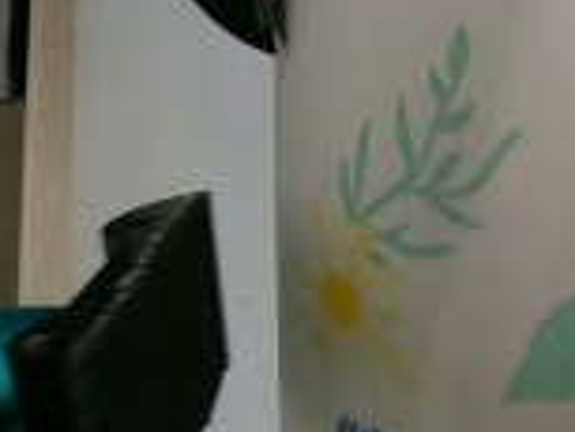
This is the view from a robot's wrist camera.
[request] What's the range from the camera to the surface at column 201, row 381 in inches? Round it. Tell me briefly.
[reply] It's roughly 4 in from the lens.
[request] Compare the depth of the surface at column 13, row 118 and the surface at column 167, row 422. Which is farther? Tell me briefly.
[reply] Probably the surface at column 13, row 118.
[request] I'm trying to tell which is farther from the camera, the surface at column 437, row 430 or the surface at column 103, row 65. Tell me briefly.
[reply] The surface at column 103, row 65, by depth.
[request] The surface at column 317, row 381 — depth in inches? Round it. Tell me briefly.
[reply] Close to 4 in.
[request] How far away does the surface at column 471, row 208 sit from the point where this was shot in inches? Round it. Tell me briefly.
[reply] It's about 3 in away.
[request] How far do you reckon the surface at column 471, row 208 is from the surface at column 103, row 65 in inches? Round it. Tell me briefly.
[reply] It's about 8 in.
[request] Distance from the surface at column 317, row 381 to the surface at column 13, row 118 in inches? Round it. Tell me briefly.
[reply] About 12 in apart.
